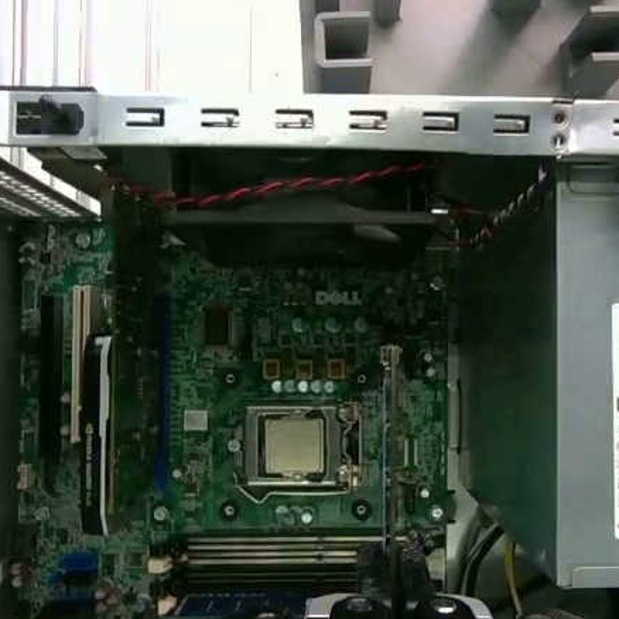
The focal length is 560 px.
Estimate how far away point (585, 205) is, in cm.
18.6
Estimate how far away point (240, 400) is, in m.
0.321
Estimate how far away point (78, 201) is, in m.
0.285
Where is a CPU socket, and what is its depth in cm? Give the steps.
Location: (293, 441)
Endpoints: (243, 452), (342, 452)
Span in pixels = 342 - 243 = 99 px
Physical span ~ 5.6 cm
Depth = focal length * physical span / span in pixels = 560 * 5.6 / 99 = 31.7 cm
